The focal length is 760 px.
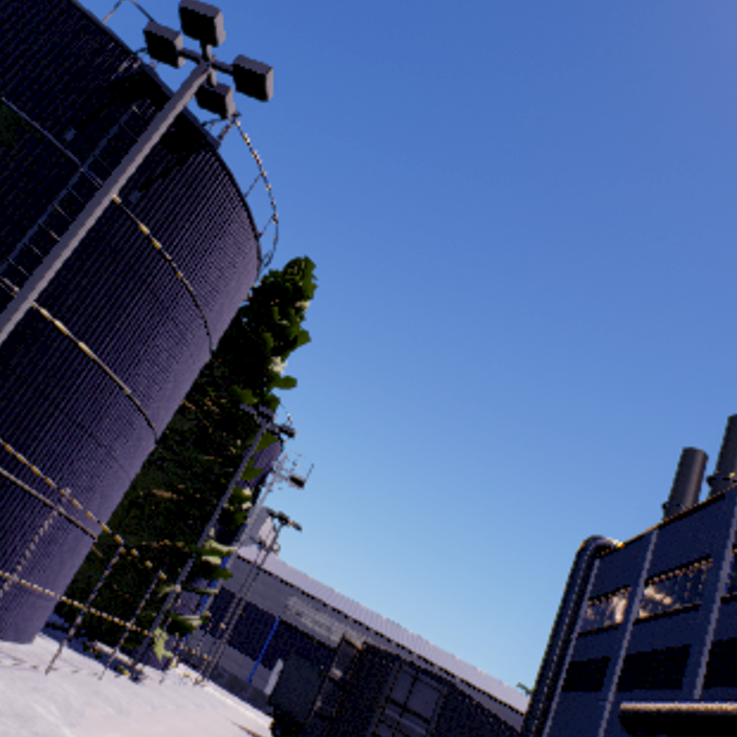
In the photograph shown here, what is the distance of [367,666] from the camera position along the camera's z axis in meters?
16.8

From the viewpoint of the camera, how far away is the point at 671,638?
1208 inches

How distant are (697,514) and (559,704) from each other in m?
13.7

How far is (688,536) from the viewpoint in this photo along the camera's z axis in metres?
32.9

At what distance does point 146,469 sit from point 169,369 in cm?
1121

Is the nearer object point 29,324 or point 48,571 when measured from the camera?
point 29,324

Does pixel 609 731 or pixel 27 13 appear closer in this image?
pixel 27 13

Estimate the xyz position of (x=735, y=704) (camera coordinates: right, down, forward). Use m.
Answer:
(8.88, 7.99, 21.19)

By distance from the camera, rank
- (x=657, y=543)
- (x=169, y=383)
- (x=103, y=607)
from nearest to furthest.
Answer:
(x=169, y=383) → (x=103, y=607) → (x=657, y=543)

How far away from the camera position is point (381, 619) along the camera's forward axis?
73465mm

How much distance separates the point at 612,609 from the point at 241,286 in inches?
1022

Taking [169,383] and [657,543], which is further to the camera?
[657,543]

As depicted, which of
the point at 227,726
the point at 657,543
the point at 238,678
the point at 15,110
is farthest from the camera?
the point at 238,678

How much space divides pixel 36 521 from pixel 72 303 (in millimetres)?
5075

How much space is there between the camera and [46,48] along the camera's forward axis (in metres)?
15.6

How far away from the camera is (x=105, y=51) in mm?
16441

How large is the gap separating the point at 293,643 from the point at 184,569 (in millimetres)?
39835

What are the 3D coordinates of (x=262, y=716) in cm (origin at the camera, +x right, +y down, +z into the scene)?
(-728, 2197, 5305)

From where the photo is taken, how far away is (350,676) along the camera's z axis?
16430mm

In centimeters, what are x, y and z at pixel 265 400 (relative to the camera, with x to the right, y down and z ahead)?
(-447, 108, 3195)

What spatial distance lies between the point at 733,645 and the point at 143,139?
2357 cm

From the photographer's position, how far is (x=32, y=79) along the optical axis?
608 inches

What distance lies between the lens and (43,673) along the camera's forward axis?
1736cm
